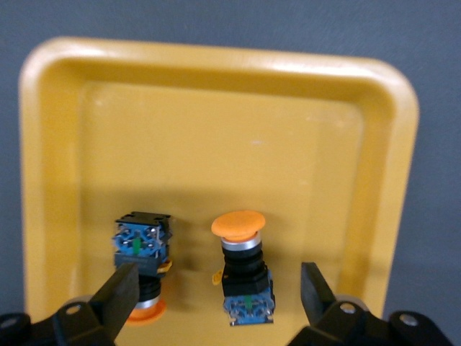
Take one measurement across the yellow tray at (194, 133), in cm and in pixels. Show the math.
Real size ~ 26.5 cm
Edge pixels: (22, 186), (400, 210)
Size in pixels = sqrt((400 - 22)**2 + (210 - 186)**2) = 379 px
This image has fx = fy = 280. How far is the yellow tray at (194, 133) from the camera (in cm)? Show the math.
Distance from the camera = focal length * real size / size in pixels = 280 * 26.5 / 379 = 19.6 cm
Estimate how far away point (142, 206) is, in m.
0.23
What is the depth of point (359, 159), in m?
0.20
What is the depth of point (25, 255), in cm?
21.0
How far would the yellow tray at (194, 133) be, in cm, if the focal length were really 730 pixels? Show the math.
Distance from the camera = focal length * real size / size in pixels = 730 * 26.5 / 379 = 51.0 cm
